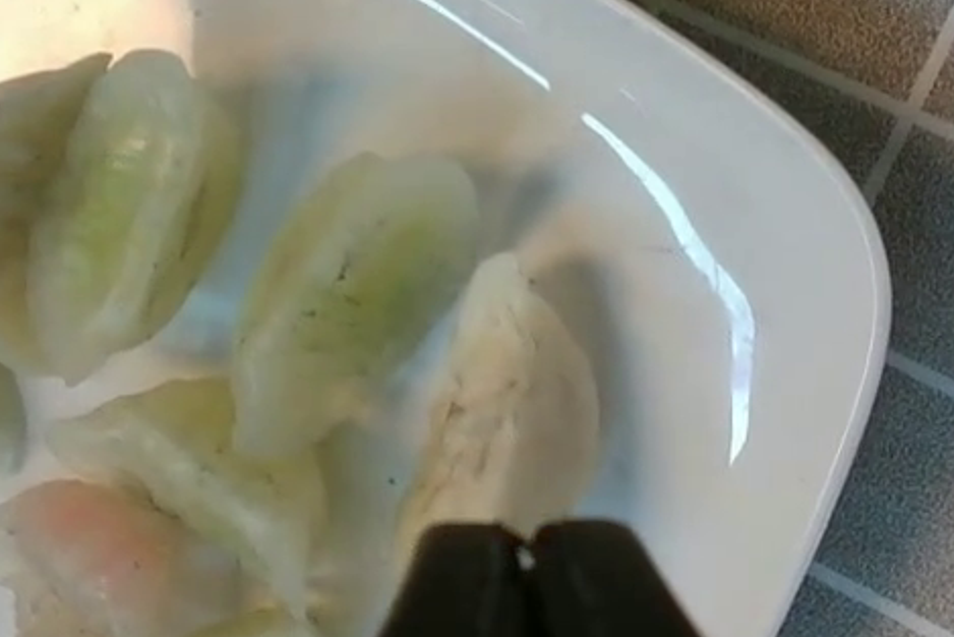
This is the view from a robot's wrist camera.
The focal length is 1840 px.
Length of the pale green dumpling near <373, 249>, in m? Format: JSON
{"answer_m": 0.059}
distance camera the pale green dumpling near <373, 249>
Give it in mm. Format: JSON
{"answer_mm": 315}
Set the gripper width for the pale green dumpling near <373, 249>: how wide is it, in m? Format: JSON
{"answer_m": 0.031}
